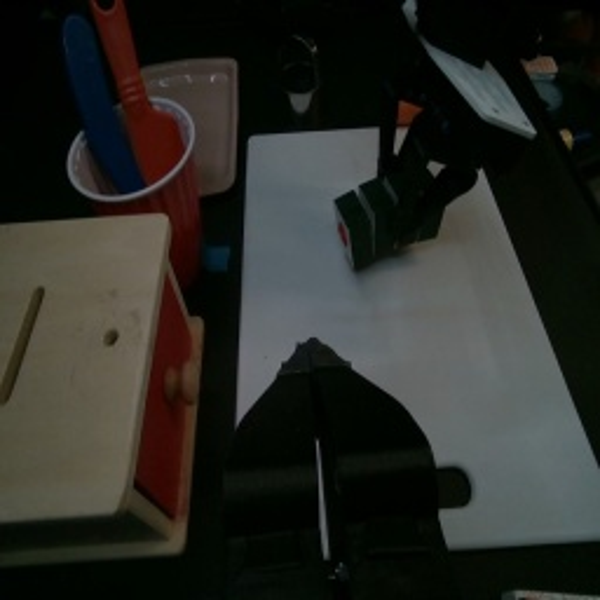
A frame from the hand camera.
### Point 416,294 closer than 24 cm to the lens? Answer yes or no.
No

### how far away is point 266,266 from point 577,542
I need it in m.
Around 0.285 m

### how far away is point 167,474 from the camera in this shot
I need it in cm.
Around 24.0 cm

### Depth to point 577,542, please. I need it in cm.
Around 23.7 cm

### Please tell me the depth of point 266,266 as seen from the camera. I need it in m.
Around 0.350 m

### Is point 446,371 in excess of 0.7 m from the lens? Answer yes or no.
No

